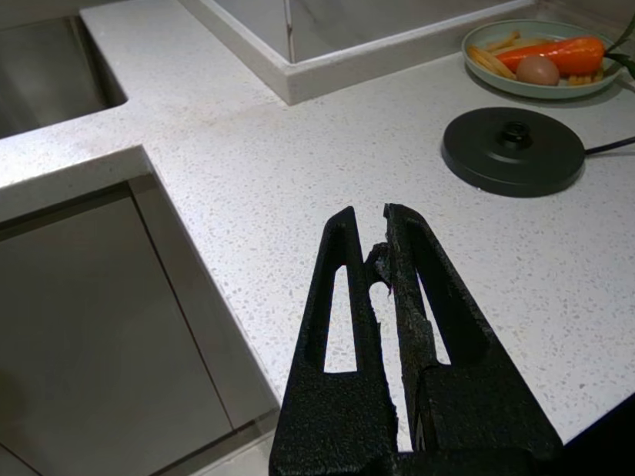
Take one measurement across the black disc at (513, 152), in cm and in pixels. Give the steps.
True span: about 14.1 cm
Opposite edges: (443, 139), (583, 165)
Span in the image = sqrt((583 - 443)^2 + (165 - 139)^2) = 142 px
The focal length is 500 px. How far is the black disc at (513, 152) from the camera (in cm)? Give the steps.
Depth = focal length * true span / span in the image = 500 * 14.1 / 142 = 49.6 cm
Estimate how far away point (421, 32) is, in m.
0.659
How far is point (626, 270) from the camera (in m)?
0.412
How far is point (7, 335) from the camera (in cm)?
64.3
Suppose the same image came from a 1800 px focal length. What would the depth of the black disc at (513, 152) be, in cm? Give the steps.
Depth = focal length * true span / span in the image = 1800 * 14.1 / 142 = 178.7 cm
